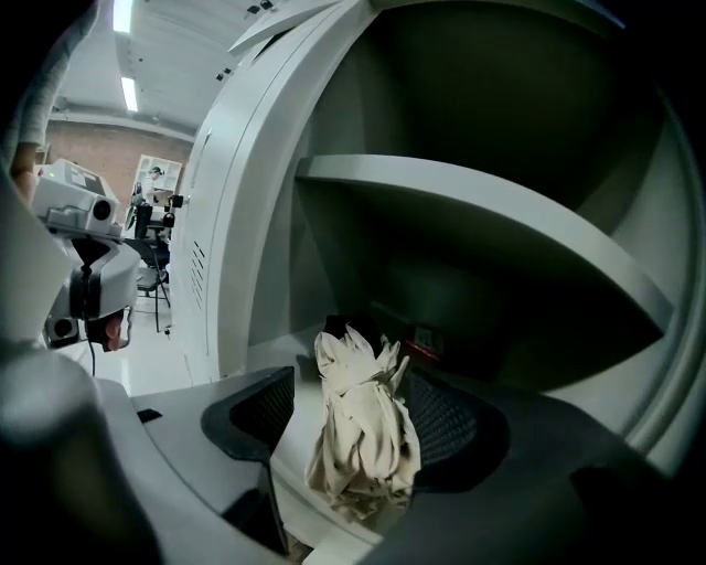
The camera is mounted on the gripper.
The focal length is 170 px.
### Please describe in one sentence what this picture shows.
A wide-angle view shows a gripper with dark, textured pads around a bundle of cream fabric inside an open, light-coloured cabinet, with a brightly lit room visible to the left.

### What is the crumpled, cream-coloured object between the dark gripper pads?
It is a bunched-up piece of cloth.

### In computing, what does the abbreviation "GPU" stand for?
Graphics processing unit

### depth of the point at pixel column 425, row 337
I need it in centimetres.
32.5 cm.

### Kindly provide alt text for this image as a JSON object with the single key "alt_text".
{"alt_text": "Fisheye view of a gripper with black pads around bunched beige cloth in an open, shelved cabinet"}

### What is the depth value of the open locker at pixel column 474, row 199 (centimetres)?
7.1 cm.

